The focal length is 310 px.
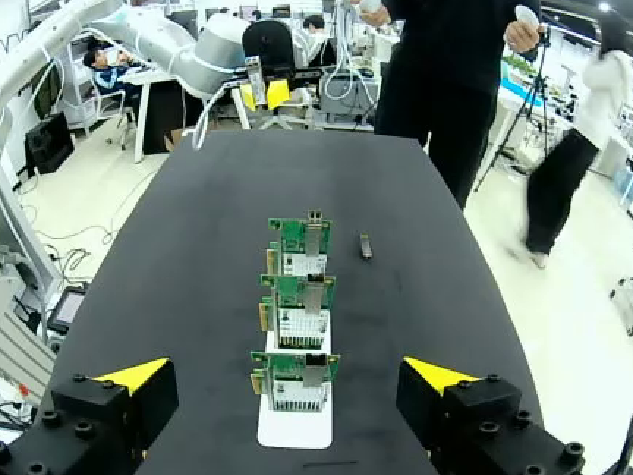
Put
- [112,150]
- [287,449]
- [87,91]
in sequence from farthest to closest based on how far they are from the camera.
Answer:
[87,91] → [112,150] → [287,449]

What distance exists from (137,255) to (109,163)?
247.4 centimetres

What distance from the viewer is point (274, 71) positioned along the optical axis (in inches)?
14.54

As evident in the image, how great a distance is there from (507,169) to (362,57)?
3.764 metres

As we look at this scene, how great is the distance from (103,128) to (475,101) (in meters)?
3.813

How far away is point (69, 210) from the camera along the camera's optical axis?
1794 mm

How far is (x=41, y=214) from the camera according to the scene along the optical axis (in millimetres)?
1752

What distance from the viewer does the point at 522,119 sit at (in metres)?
2.421

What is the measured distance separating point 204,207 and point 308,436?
442 millimetres

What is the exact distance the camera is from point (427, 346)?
368 mm

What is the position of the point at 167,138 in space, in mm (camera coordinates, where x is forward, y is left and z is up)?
(2237, 1197, 828)

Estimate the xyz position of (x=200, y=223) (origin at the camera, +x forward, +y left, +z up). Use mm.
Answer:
(528, 208, 27)

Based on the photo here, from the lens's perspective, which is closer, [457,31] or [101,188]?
[457,31]

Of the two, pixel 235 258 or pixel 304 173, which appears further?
pixel 304 173

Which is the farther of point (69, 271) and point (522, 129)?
point (522, 129)

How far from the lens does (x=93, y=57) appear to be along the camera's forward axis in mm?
2025

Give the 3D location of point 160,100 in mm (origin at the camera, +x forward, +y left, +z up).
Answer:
(2062, 1211, 1111)

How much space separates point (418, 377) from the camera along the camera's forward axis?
102 mm

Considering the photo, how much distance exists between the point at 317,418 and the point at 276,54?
0.456 metres

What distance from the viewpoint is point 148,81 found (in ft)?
5.953

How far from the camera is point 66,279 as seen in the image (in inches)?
52.13

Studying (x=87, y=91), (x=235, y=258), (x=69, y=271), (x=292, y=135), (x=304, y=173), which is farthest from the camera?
(x=87, y=91)

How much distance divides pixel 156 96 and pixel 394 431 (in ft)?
8.458
